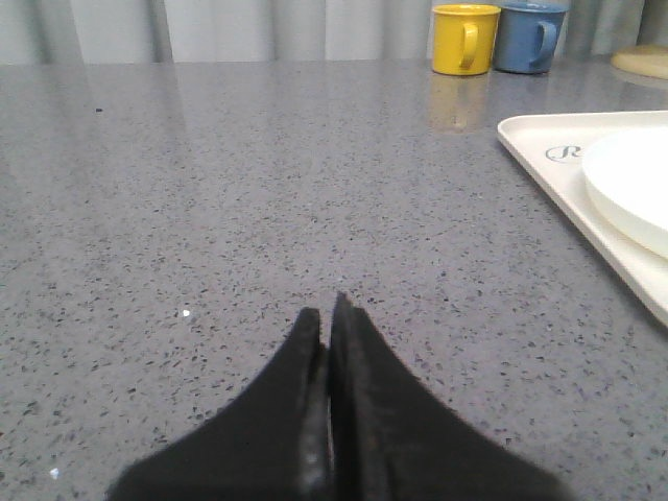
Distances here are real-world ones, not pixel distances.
Prompt: Quick check: how far is point (x=222, y=429) from point (x=507, y=216)?
Response: A straight line from point (x=222, y=429) to point (x=507, y=216) would be 0.253 m long.

Prompt: Quick check: how far is point (x=513, y=245) from point (x=77, y=391)?
Response: A straight line from point (x=513, y=245) to point (x=77, y=391) would be 0.206 m long.

Prompt: Quick check: how far is point (x=587, y=247) from point (x=327, y=392)?
Response: A straight line from point (x=587, y=247) to point (x=327, y=392) would be 0.208 m long.

Prompt: What distance separates point (x=222, y=429) from the camera?
Response: Point (x=222, y=429) appears at a camera distance of 0.069 m.

Prompt: Checking: how far is point (x=327, y=392) from my camera right now?
Response: The camera's distance to point (x=327, y=392) comes out to 0.099 m.

Prompt: what depth is point (x=77, y=391) at
Response: The depth of point (x=77, y=391) is 0.184 m.

Prompt: Which is the more faraway one, point (x=507, y=216) or point (x=187, y=459)?
Response: Of point (x=507, y=216) and point (x=187, y=459), the more distant from the viewpoint is point (x=507, y=216).

